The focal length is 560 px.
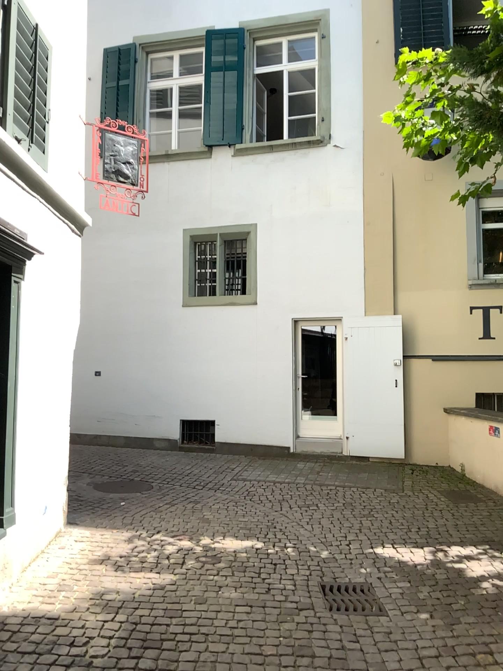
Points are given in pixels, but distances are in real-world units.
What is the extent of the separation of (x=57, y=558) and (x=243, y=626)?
168 cm

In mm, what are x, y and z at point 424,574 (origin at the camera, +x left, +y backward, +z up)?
(-1287, -4184, -1801)

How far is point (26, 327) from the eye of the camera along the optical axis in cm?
422

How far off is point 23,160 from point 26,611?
9.84 feet

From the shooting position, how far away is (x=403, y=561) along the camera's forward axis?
175 inches

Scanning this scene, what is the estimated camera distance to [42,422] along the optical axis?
438 centimetres

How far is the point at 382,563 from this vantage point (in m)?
4.40

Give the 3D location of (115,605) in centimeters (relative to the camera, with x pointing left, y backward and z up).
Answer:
(86, -349, -170)

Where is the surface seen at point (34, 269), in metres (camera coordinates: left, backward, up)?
(1.65, -4.23, 0.48)

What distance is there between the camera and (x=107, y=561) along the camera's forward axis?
4227mm

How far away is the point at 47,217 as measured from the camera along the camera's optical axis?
444cm

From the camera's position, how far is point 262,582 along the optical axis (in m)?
3.99

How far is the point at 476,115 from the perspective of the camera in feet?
13.0

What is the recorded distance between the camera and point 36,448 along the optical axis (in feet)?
14.2
